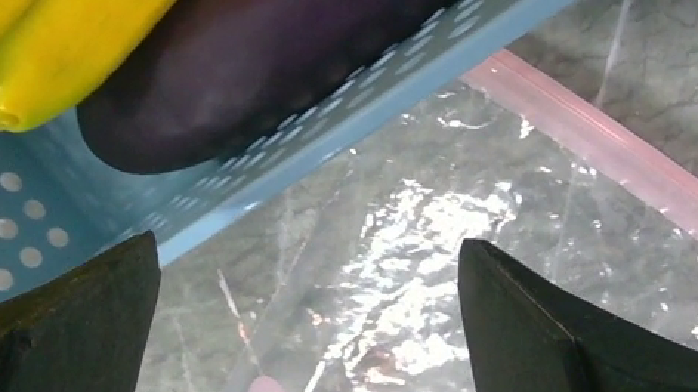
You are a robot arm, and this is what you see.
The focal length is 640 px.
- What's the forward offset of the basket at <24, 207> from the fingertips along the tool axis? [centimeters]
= 7.3
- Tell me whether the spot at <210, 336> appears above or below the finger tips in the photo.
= below
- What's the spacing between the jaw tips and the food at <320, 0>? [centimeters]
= 7.0
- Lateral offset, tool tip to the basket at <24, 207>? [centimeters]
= 12.0 left
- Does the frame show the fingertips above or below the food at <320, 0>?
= below
